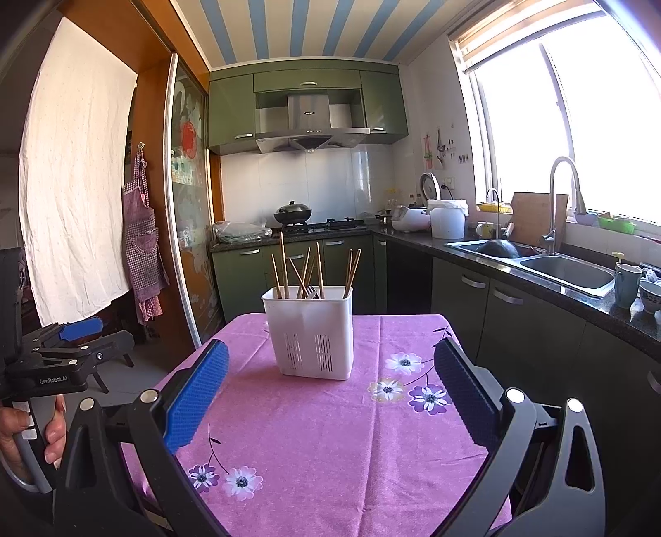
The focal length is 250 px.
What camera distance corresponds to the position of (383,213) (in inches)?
92.48

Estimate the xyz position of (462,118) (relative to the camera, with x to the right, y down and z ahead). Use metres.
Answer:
(0.920, -1.049, 1.324)

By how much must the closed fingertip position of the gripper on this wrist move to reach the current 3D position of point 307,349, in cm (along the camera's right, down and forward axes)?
(-3.5, 9.2, 28.0)

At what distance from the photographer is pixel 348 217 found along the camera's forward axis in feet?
8.019

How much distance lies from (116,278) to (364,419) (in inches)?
54.64

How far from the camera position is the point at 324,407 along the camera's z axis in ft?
1.159

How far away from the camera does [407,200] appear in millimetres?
2191

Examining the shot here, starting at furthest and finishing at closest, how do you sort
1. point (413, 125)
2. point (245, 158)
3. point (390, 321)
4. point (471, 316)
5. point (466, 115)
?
point (245, 158) → point (413, 125) → point (466, 115) → point (471, 316) → point (390, 321)

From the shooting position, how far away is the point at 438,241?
1.226 meters

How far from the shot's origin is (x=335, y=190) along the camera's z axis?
93.71 inches

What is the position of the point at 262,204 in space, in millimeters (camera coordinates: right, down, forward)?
(-619, -641, 2296)

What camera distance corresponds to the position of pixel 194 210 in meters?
1.582

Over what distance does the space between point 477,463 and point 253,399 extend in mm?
352

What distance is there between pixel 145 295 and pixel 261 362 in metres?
1.118

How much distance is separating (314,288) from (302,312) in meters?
0.059

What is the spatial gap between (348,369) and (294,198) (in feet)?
7.017

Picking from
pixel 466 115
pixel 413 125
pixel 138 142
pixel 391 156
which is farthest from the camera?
pixel 391 156

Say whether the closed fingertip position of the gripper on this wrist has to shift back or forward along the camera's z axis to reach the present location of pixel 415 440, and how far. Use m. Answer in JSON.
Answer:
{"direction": "forward", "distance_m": 0.138}

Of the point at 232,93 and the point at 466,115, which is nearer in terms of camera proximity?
the point at 466,115

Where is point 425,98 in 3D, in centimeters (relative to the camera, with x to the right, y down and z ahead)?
(81.9, -146.3, 165.3)

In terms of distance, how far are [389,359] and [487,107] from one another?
176.3cm

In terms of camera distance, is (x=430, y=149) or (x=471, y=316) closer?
(x=471, y=316)

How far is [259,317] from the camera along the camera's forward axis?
27.94 inches

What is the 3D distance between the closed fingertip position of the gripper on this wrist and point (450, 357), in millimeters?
61

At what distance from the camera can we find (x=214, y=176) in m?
2.018

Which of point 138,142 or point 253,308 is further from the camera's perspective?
point 253,308

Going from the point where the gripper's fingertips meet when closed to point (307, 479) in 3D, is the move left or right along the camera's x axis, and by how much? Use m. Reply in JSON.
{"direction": "left", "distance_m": 0.025}
